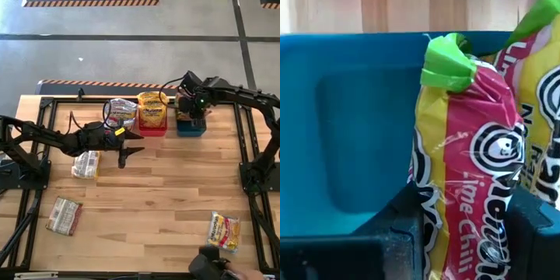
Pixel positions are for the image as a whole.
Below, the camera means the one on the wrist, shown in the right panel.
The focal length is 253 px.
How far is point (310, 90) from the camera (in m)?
0.168
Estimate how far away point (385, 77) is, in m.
0.176
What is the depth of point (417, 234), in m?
0.062
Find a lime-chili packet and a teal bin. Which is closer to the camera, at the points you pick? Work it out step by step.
Lime-chili packet: pixel (481, 168), depth ≈ 7.3 cm
Teal bin: pixel (329, 123), depth ≈ 17.5 cm
Compare the depths: 7.3 < 17.5
Closer to the camera: lime-chili packet
